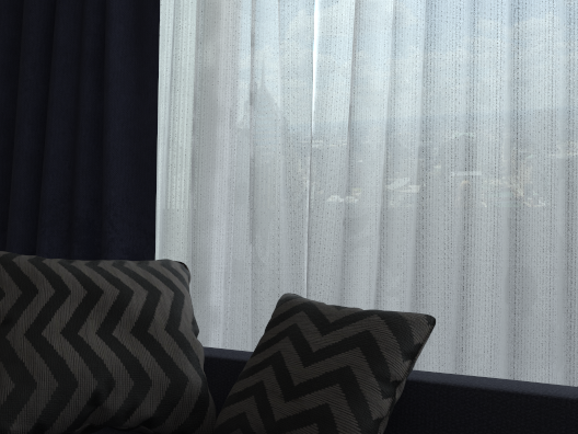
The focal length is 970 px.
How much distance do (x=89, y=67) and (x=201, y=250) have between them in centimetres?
84

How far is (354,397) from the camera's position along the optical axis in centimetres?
199

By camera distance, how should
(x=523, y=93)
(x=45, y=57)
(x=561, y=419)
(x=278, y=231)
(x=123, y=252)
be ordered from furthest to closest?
(x=45, y=57) > (x=123, y=252) > (x=278, y=231) > (x=523, y=93) > (x=561, y=419)

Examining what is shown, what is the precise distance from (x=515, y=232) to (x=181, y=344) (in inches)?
37.6

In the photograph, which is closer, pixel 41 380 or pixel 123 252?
pixel 41 380

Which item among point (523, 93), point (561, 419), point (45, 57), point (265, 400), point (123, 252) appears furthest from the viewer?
point (45, 57)

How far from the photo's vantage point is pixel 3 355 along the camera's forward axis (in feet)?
6.96

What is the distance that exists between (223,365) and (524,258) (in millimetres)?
858

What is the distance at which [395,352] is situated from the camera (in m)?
2.05

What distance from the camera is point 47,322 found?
2182 millimetres

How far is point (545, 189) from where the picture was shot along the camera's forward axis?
8.73 feet

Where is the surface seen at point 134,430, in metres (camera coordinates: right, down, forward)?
(-0.36, 0.50, 2.25)

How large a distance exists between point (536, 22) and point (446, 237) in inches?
25.1

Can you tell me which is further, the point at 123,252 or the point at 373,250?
the point at 123,252

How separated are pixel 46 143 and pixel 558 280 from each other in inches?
75.5

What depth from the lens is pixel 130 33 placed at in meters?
3.45

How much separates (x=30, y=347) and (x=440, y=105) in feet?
4.45

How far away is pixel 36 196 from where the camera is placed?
3671 mm

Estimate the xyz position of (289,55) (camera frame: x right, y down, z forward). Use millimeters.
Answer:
(1, -520, 3111)

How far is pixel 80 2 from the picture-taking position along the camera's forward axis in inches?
141

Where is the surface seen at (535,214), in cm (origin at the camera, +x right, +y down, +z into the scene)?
(65, -1, 265)

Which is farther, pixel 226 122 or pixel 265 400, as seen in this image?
pixel 226 122

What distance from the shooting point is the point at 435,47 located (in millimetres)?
2797
